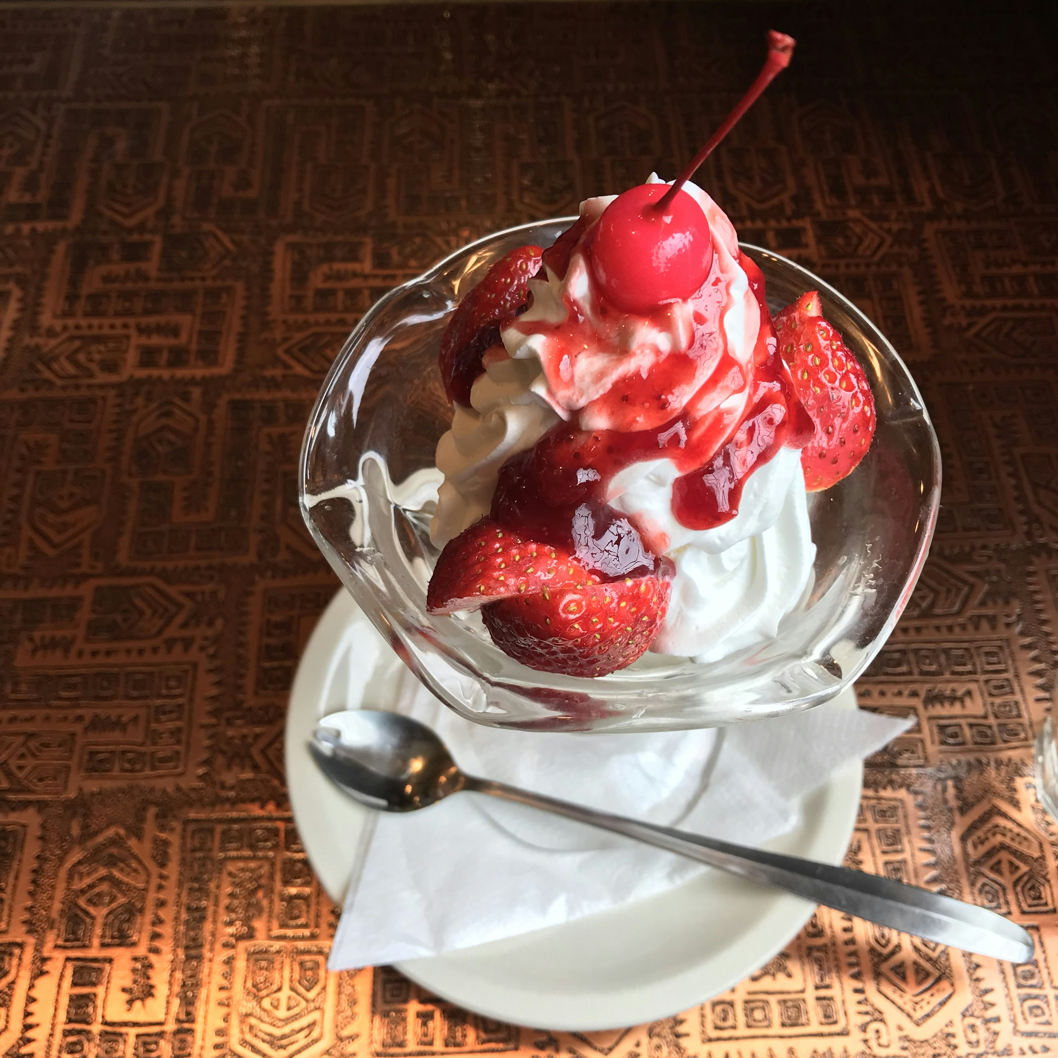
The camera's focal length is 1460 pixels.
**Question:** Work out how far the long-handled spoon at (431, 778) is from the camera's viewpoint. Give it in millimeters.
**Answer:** 346 millimeters.

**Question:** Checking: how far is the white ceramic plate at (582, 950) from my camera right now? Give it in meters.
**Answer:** 0.328 meters.

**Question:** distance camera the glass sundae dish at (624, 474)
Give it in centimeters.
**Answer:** 27.8 centimeters.

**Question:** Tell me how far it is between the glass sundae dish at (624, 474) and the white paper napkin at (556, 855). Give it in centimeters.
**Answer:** 10.6 centimeters.

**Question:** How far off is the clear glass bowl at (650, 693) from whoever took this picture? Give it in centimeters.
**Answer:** 29.6 centimeters.

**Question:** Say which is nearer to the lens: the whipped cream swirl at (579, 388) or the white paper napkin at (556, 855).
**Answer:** The whipped cream swirl.

